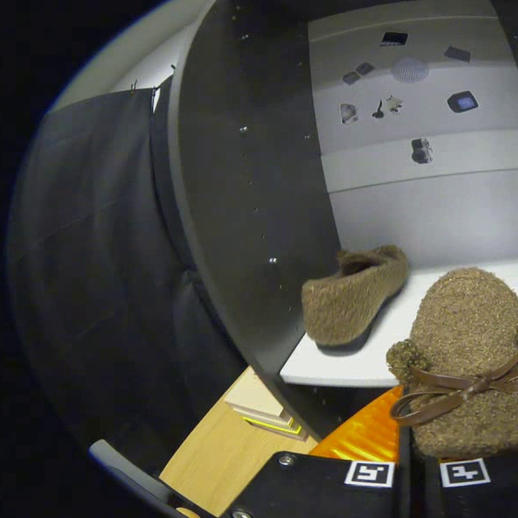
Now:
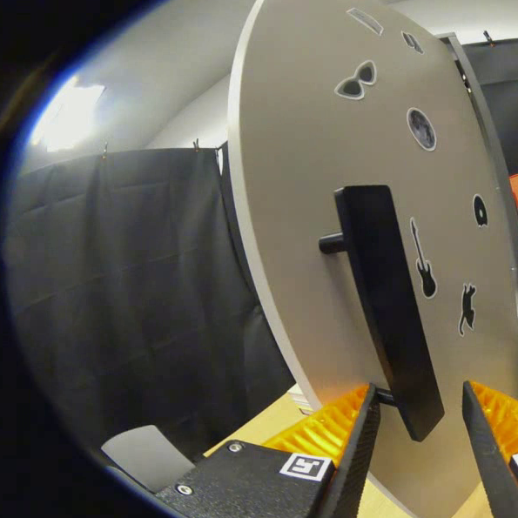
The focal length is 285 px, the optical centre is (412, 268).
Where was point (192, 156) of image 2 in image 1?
[126, 98]
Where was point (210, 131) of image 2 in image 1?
[152, 73]
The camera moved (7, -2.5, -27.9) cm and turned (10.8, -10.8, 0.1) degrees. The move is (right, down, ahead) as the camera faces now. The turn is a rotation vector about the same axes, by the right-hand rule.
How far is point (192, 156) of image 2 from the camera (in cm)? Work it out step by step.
Same point in image 1: (126, 98)
Lens distortion: too large to triangulate
Depth: about 100.2 cm
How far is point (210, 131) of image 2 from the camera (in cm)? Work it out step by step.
Same point in image 1: (152, 73)
Lens distortion: too large to triangulate
Depth: about 131.0 cm
